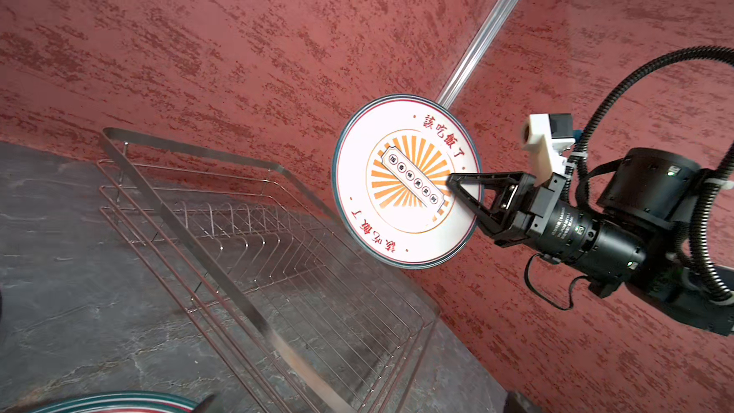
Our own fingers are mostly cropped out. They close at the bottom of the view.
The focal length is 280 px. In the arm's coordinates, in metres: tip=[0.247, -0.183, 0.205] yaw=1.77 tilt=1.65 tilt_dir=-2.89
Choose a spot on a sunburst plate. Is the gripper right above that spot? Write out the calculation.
Sunburst plate: at (399, 184)
Spot straight below the gripper: below the image
Error right in the image ~ 0.022 m
Error up in the image ~ 0.250 m
Image right, in the arm's axes = (cos(yaw), sin(yaw)) = (cos(1.77), sin(1.77)) = (-0.198, 0.980)
Image up, in the arm's axes = (-sin(yaw), cos(yaw)) = (-0.980, -0.198)
Move = error right * image right + error up * image up = 0.022 * (-0.198, 0.980) + 0.250 * (-0.980, -0.198) = (-0.249, -0.028) m
Target = tip + move = (0.247, -0.183) + (-0.249, -0.028) = (-0.002, -0.211) m
Distance to move = sqrt((-0.249)**2 + (-0.028)**2) = 0.251 m
Lined up (within 0.02 m)? 0.251 >= 0.02, so no
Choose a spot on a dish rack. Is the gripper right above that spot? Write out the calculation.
Dish rack: at (270, 267)
Spot straight below the gripper: below the image
Error right in the image ~ -0.063 m
Error up in the image ~ 0.372 m
Image right, in the arm's axes = (cos(yaw), sin(yaw)) = (cos(1.77), sin(1.77)) = (-0.198, 0.980)
Image up, in the arm's axes = (-sin(yaw), cos(yaw)) = (-0.980, -0.198)
Move = error right * image right + error up * image up = -0.063 * (-0.198, 0.980) + 0.372 * (-0.980, -0.198) = (-0.352, -0.135) m
Target = tip + move = (0.247, -0.183) + (-0.352, -0.135) = (-0.105, -0.318) m
Distance to move = sqrt((-0.352)**2 + (-0.135)**2) = 0.377 m
Lined up (within 0.02 m)? 0.377 >= 0.02, so no
